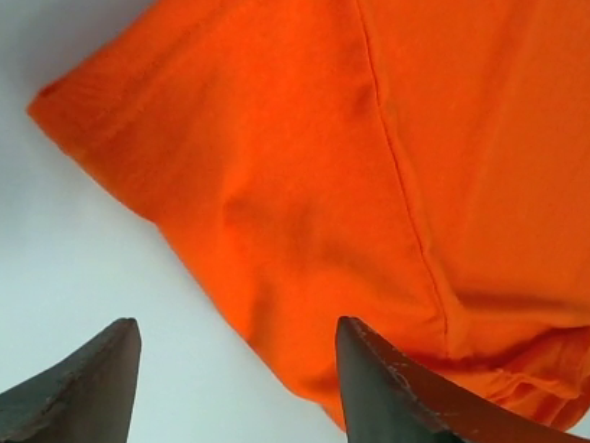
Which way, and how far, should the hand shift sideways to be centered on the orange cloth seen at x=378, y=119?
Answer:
0.058 meters to the right
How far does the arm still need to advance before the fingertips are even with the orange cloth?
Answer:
0.102 meters
